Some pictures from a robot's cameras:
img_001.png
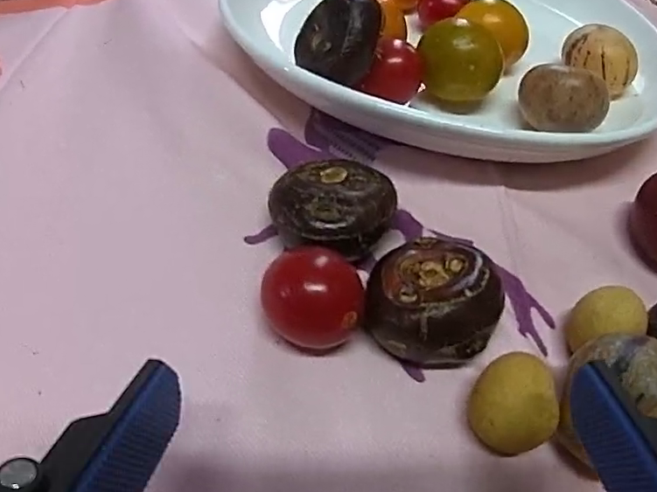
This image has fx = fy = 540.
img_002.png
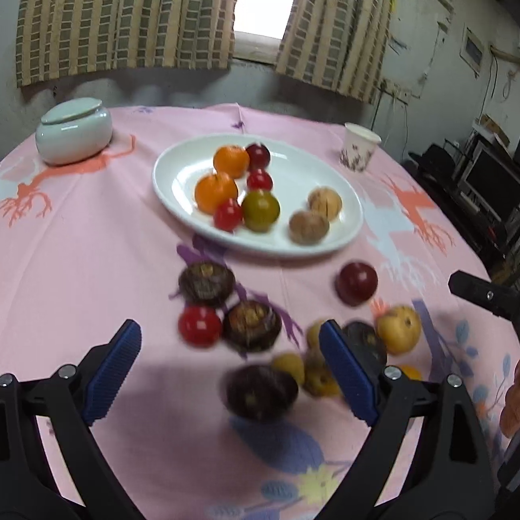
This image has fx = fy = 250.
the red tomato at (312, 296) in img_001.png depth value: 14.4 cm
